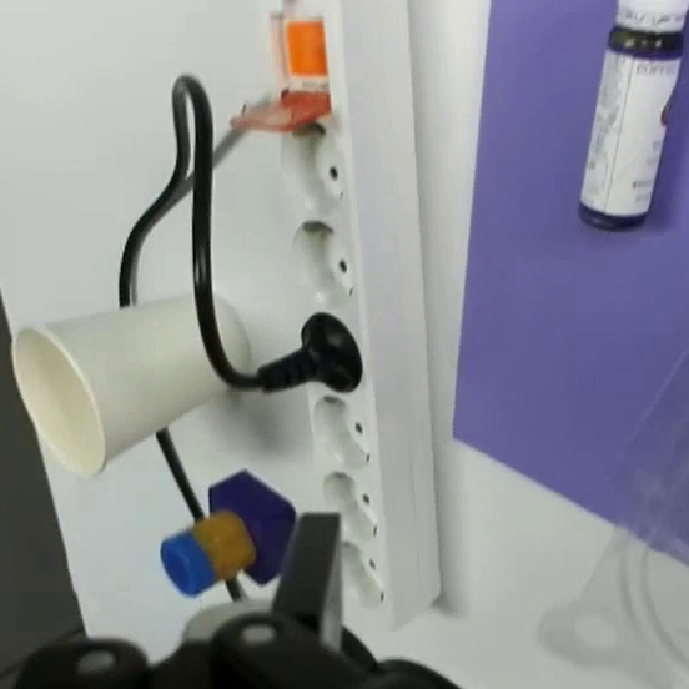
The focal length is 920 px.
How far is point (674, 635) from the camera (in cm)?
40.7
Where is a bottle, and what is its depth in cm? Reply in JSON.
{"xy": [645, 38], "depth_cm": 28.5}
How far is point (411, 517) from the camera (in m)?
0.470
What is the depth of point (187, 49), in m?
0.471
